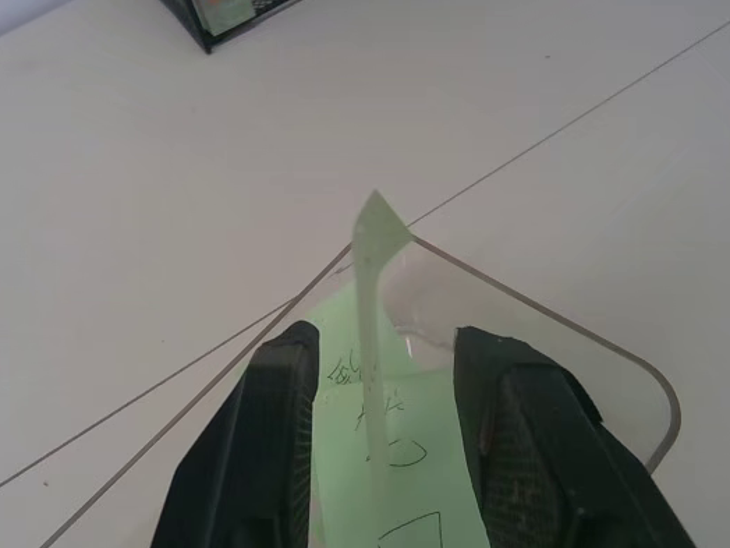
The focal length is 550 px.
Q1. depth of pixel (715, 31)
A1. 292 mm

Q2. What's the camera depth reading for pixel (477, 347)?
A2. 87 mm

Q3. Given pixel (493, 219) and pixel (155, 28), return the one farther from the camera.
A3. pixel (155, 28)

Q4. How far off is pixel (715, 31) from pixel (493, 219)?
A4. 165 mm

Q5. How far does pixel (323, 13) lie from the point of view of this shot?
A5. 381 mm

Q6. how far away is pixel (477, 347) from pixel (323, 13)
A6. 354 mm

